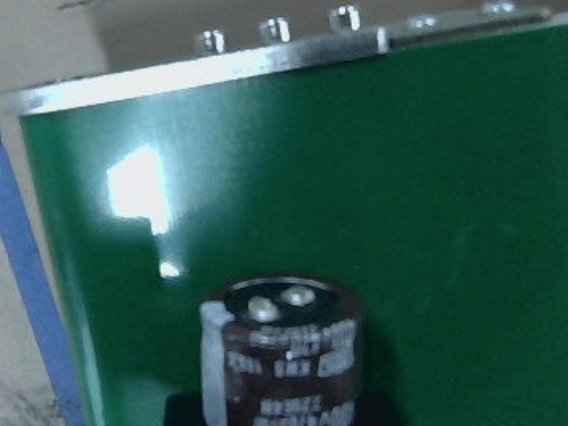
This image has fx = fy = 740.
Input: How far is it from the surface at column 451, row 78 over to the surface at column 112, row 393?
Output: Roughly 100 mm
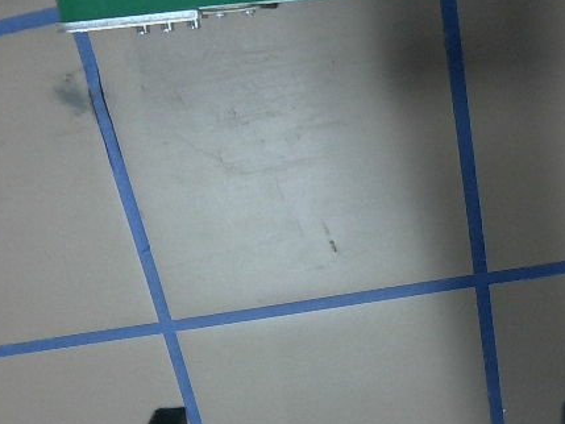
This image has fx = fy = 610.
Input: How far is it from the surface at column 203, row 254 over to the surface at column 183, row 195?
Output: Roughly 47 mm
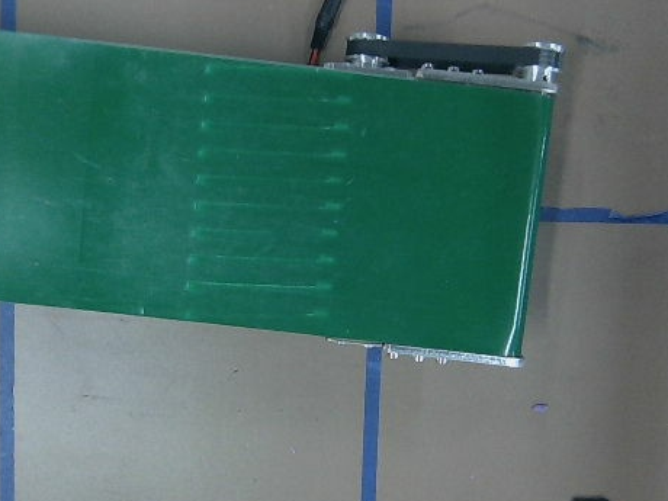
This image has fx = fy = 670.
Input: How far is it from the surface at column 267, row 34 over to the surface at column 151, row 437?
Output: Roughly 278 mm
